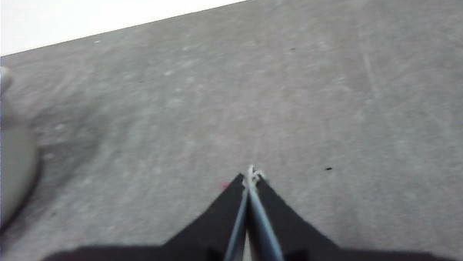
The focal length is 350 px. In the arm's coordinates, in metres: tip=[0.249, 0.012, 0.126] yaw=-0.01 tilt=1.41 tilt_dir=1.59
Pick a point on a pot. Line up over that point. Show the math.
Pot: pixel (14, 162)
Spot straight below the gripper: below the picture
Error right in the picture ~ -0.226 m
Error up in the picture ~ 0.142 m
Picture right, in the arm's axes = (cos(yaw), sin(yaw)) = (cos(-0.01), sin(-0.01)) = (1.000, -0.010)
Picture up, in the arm's axes = (-sin(yaw), cos(yaw)) = (0.010, 1.000)
Move = error right * picture right + error up * picture up = -0.226 * (1.000, -0.010) + 0.142 * (0.010, 1.000) = (-0.225, 0.144) m
New position = tip + move = (0.249, 0.012) + (-0.225, 0.144) = (0.024, 0.156) m
Distance to move = sqrt((-0.225)**2 + 0.144**2) = 0.267 m
Lined up already (within 0.02 m)? 0.267 >= 0.02, so no
